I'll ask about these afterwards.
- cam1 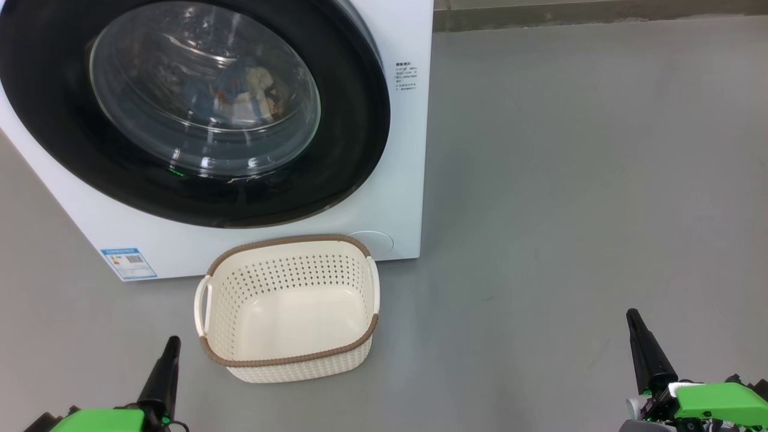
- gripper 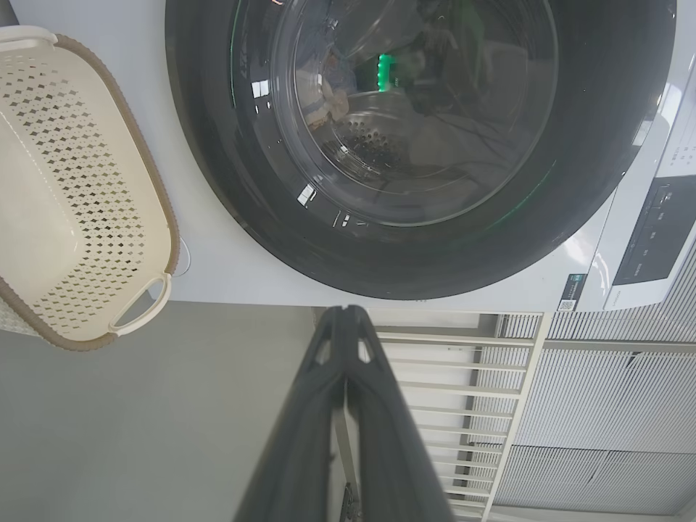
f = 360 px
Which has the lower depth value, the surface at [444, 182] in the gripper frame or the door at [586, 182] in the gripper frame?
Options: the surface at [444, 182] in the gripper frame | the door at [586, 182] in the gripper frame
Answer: the door at [586, 182] in the gripper frame
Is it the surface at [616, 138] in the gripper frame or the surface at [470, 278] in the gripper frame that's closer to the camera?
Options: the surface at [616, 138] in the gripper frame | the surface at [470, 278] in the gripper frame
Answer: the surface at [616, 138] in the gripper frame
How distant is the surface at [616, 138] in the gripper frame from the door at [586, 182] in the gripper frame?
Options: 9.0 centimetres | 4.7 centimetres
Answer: 4.7 centimetres
